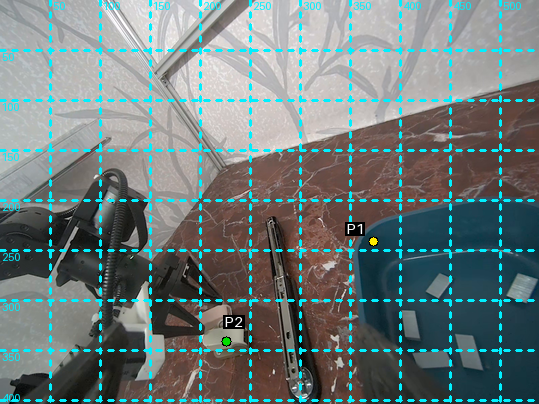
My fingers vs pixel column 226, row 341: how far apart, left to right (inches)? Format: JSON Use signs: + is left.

{"left_in": 0.5}

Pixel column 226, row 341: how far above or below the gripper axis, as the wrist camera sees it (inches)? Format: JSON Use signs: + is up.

{"up_in": -8.7}

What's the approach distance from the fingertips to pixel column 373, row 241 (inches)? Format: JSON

{"value_in": 6.6}

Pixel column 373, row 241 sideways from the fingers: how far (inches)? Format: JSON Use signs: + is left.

{"left_in": -6.7}

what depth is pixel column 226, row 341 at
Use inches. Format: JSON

{"value_in": 12.7}

